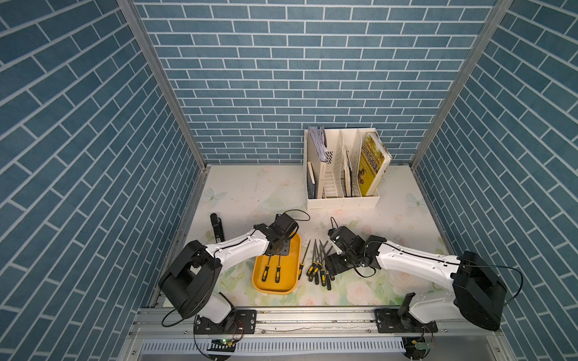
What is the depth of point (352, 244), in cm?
66.0
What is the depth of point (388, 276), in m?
0.854
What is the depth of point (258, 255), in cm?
61.3
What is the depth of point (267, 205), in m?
1.066
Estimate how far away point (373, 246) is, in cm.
60.8
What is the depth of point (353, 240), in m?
0.666
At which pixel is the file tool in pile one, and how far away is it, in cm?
(314, 265), 86.7 cm
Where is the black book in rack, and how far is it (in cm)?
(312, 188), 93.3 cm
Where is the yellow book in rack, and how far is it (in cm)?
(375, 159), 93.8 cm
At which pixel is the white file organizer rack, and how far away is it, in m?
(342, 165), 0.932 m
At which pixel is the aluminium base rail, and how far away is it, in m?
(330, 330), 0.741 m
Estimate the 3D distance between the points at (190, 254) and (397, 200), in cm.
94.7
